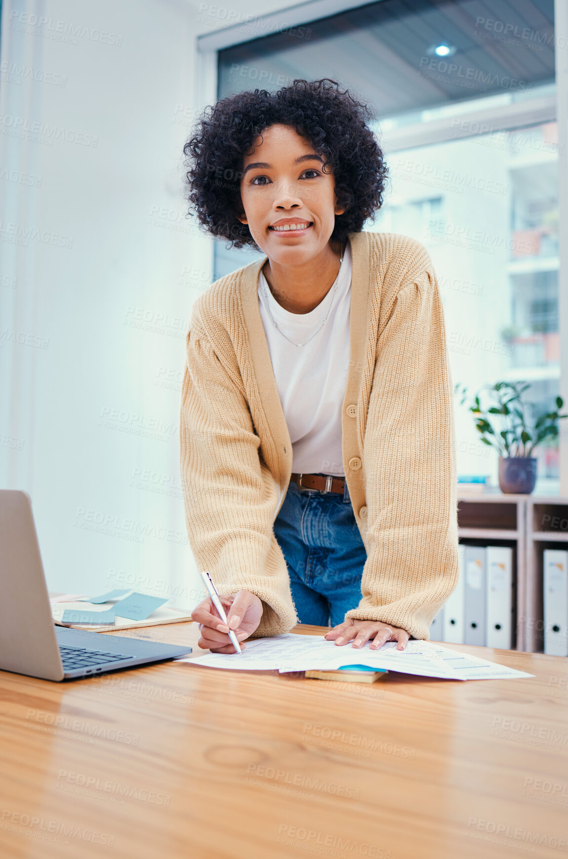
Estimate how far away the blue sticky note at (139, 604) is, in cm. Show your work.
Edges: (111, 609), (167, 598)
Physical size: about 10.0 cm
Size in the image = sqrt((167 - 111)^2 + (609 - 598)^2) = 57 px
Focal length: about 710 px
Depth = focal length * physical size / size in the image = 710 * 10.0 / 57 = 124.6 cm
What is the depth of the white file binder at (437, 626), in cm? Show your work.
Edges: (441, 608), (440, 641)
Physical size: about 12.0 cm
Size in the image = sqrt((441 - 440)^2 + (641 - 608)^2) = 33 px
Depth = focal length * physical size / size in the image = 710 * 12.0 / 33 = 258.2 cm
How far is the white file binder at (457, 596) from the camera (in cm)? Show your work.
Edges: (458, 545), (457, 643)
Physical size: about 34.6 cm
Size in the image = sqrt((458 - 457)^2 + (643 - 545)^2) = 98 px
Depth = focal length * physical size / size in the image = 710 * 34.6 / 98 = 250.7 cm
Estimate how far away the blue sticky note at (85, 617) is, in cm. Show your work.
Edges: (62, 616), (115, 616)
Physical size: about 8.5 cm
Size in the image = 115 - 62 = 53 px
Depth = focal length * physical size / size in the image = 710 * 8.5 / 53 = 113.9 cm
